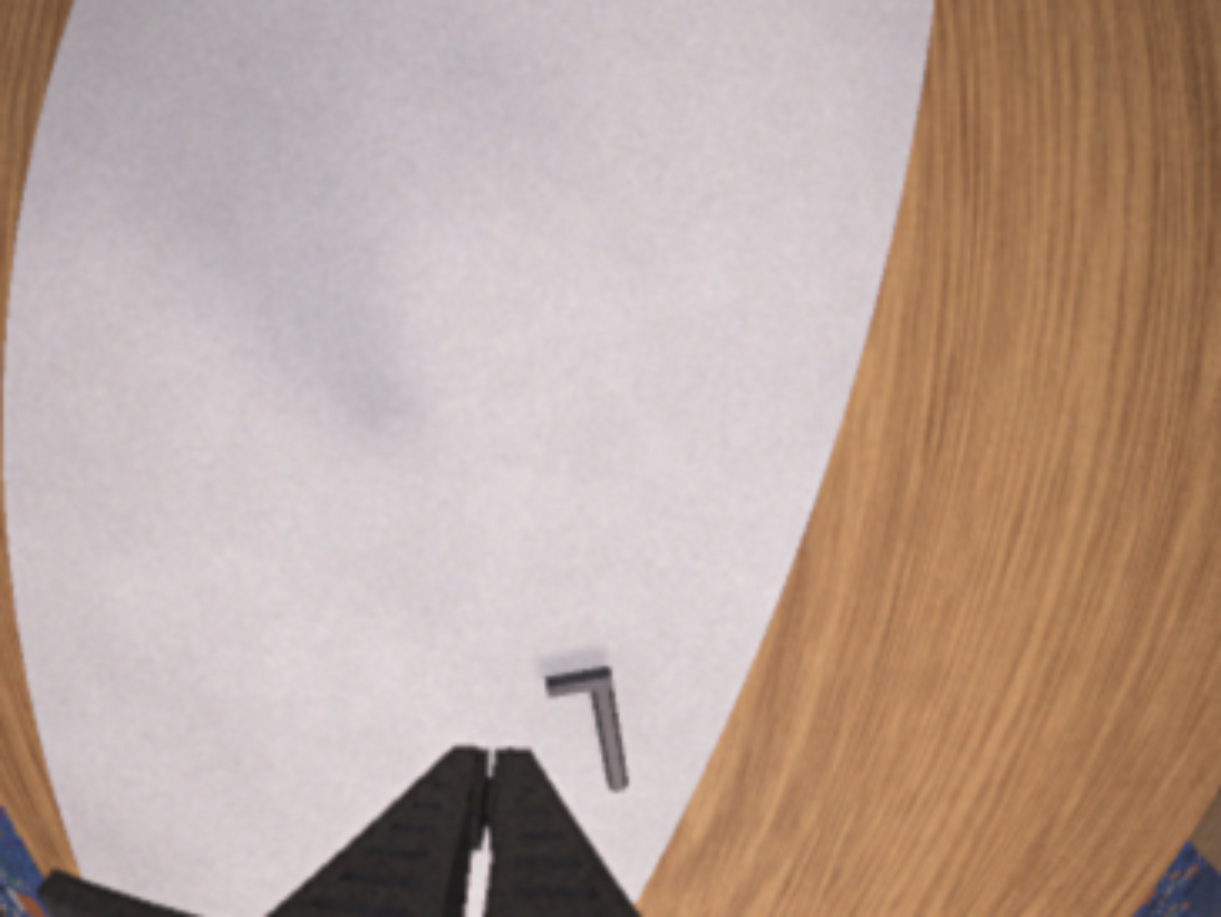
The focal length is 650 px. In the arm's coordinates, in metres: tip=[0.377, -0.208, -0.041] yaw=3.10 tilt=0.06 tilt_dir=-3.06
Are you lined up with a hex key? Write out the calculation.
Hex key: pixel (603, 717)
Where the gripper would land: (498, 638)
Gap right in the image ≈ 0.026 m
Gap up in the image ≈ -0.021 m
Image right, in the arm's axes = (cos(yaw), sin(yaw)) = (cos(3.10), sin(3.10)) = (-0.999, 0.042)
Image up, in the arm's axes = (-sin(yaw), cos(yaw)) = (-0.042, -0.999)
Move = gap right × image right + gap up × image up = 0.026 × (-0.999, 0.042) + (-0.021) × (-0.042, -0.999) = (-0.025, 0.022) m
Target = tip + move = (0.377, -0.208) + (-0.025, 0.022) = (0.352, -0.186) m
Distance to move = √((-0.025)² + 0.022²) = 0.033 m
Lined up (within 0.02 m)? 0.033 ≥ 0.02, so no
